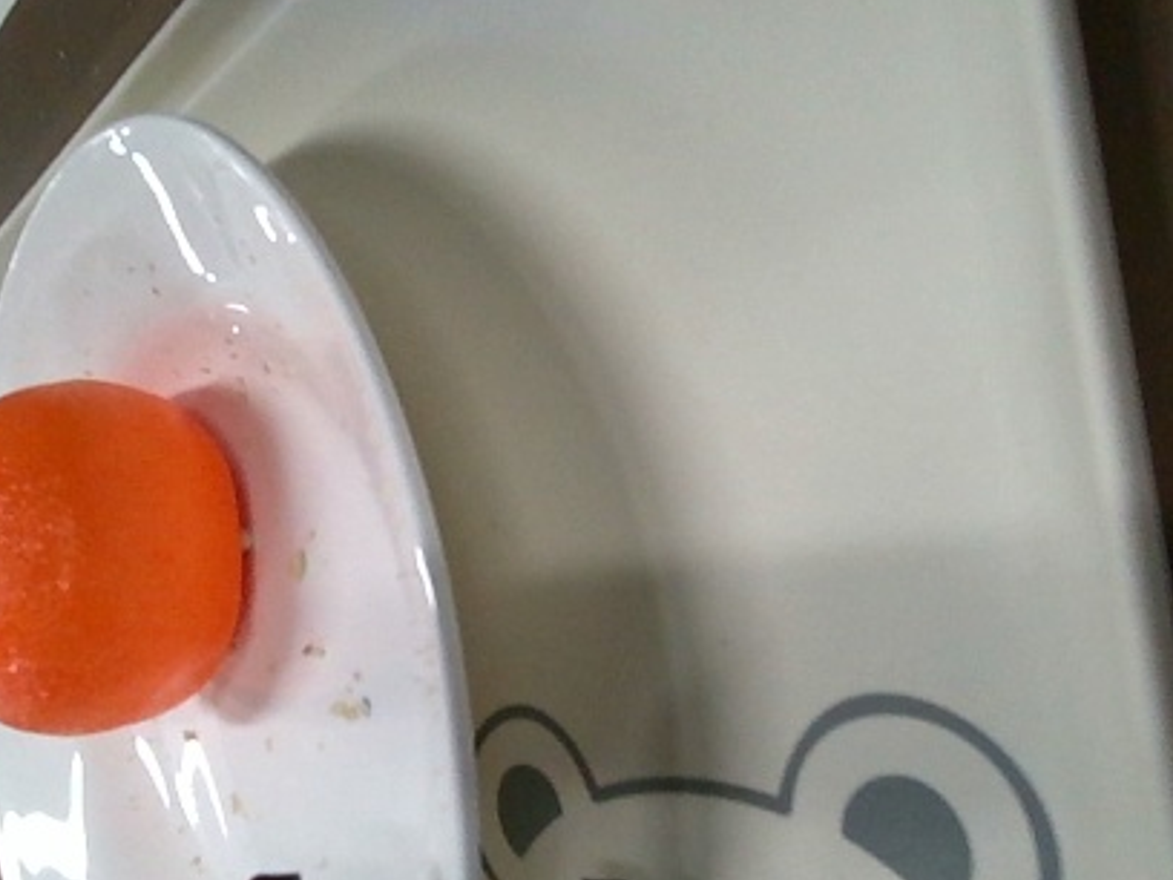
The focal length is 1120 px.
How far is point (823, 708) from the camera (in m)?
0.141
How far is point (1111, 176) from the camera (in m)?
0.112
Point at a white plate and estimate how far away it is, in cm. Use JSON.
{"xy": [168, 268], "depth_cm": 23.1}
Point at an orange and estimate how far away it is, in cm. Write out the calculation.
Location: (79, 570)
Endpoints: (80, 381), (80, 731)
Apparent size = 731 - 381 = 350 px
Real size ≈ 7.2 cm
Distance from the camera = focal length * real size / apparent size = 1120 * 7.2 / 350 = 23.0 cm
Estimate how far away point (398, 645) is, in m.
0.205
